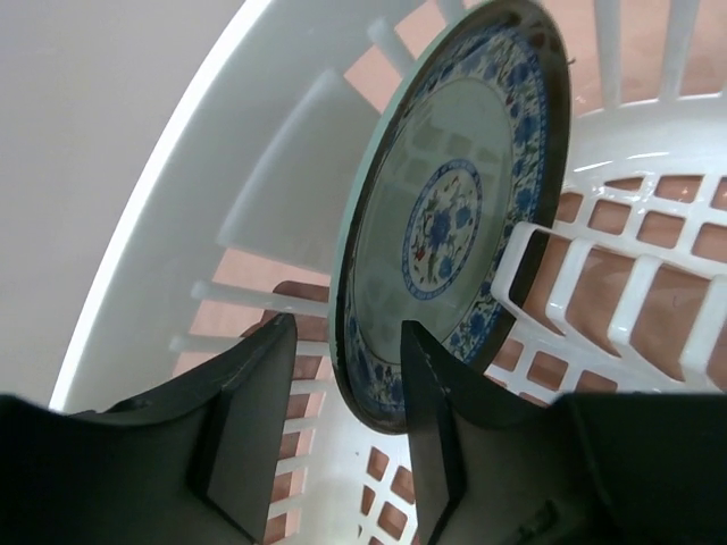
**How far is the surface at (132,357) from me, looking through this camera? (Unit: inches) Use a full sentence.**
The surface at (132,357) appears at a camera distance of 6.1 in.

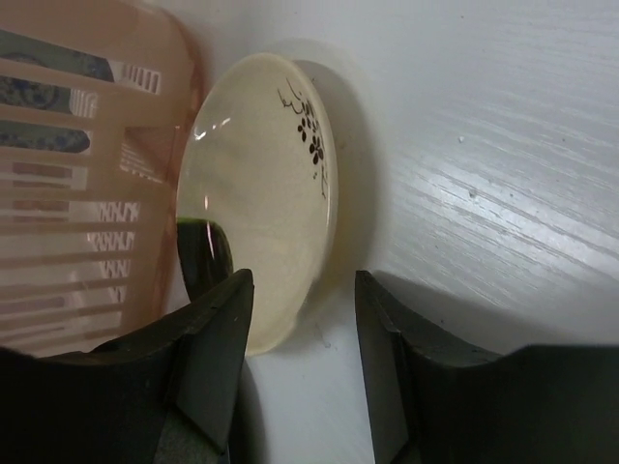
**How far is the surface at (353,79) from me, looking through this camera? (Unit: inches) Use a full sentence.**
The surface at (353,79) appears at a camera distance of 6.2 in.

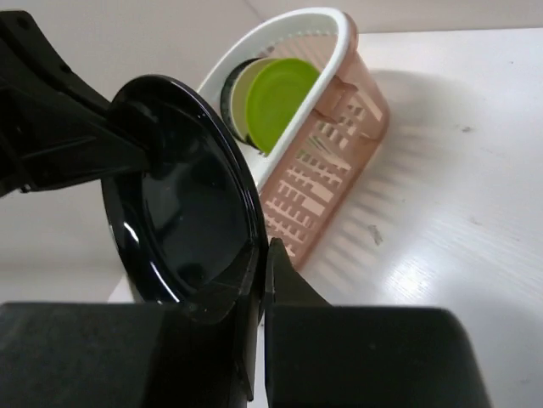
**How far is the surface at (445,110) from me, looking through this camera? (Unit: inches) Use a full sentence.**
The surface at (445,110) appears at a camera distance of 17.0 in.

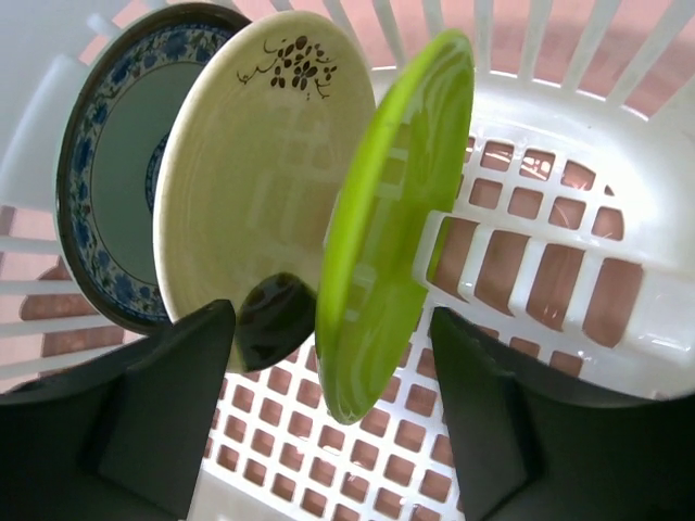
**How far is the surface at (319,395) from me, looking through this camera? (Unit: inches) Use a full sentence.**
The surface at (319,395) appears at a camera distance of 10.4 in.

